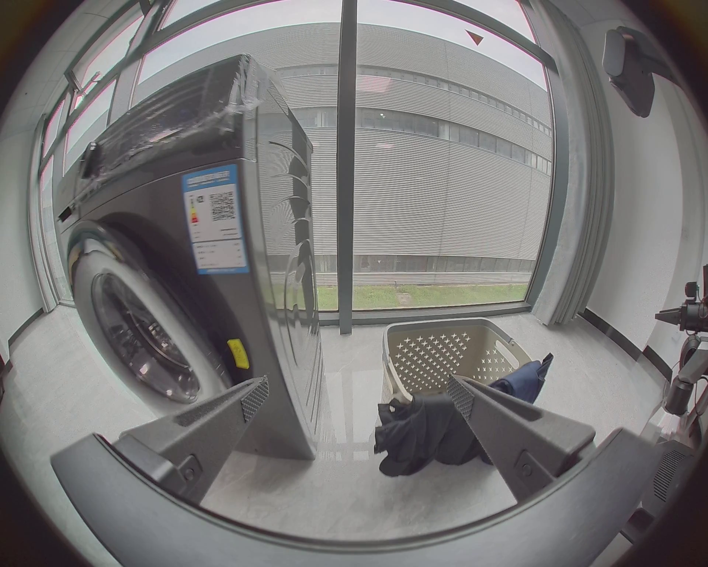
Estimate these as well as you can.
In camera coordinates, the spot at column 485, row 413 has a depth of 6.1cm.
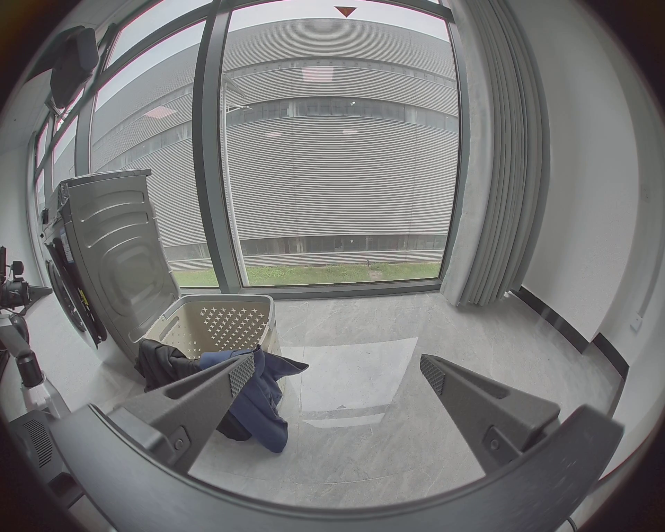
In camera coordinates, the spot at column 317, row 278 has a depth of 116.6cm.
